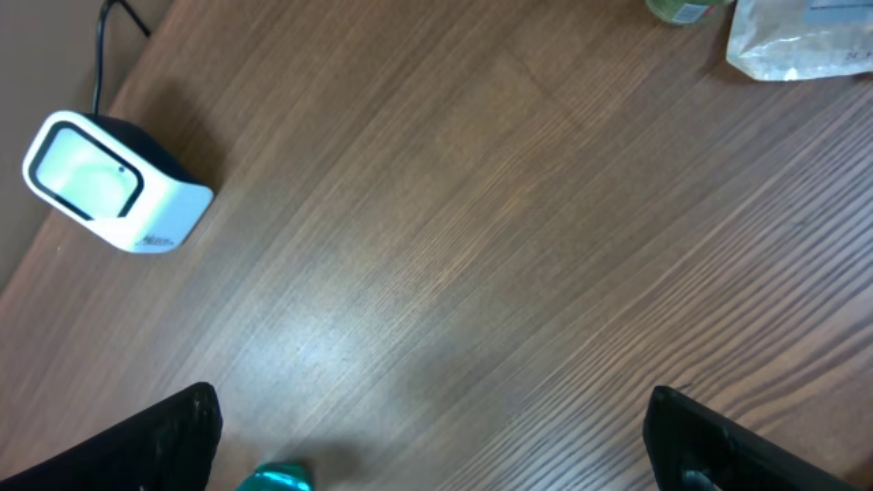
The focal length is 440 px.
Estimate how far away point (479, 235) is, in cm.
38.8
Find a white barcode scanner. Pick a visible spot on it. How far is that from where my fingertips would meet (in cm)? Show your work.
Where the fingertips would meet: at (431, 407), depth ≈ 9.5 cm
White barcode scanner: at (101, 171), depth ≈ 38.0 cm
Ahead = object depth - fingertip depth = 38.0 - 9.5 = 28.5 cm
Right of the fingertips ≈ -28.6 cm
Down from the fingertips ≈ -9.9 cm
Distance = sqrt(ahead^2 + right^2 + down^2) = sqrt(28.5^2 + (-28.6)^2 + (-9.9)^2) = 41.6 cm
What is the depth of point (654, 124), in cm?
34.7
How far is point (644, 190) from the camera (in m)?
0.35
